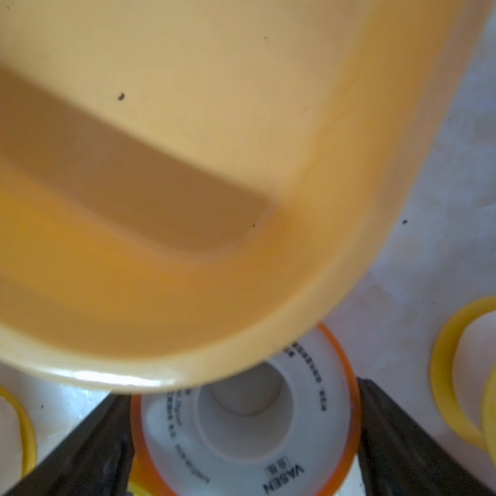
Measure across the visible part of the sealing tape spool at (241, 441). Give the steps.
Real span ≈ 6.2 cm
Edge pixels: (145, 479), (359, 396)
Span in the image = sqrt((359 - 145)^2 + (479 - 396)^2) = 230 px
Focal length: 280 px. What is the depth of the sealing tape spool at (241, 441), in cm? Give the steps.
Depth = focal length * real span / span in the image = 280 * 6.2 / 230 = 7.5 cm
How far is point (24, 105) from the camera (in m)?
0.11
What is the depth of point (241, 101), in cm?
11.3
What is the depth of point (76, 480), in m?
0.06
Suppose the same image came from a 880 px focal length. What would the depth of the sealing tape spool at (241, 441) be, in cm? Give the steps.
Depth = focal length * real span / span in the image = 880 * 6.2 / 230 = 23.7 cm
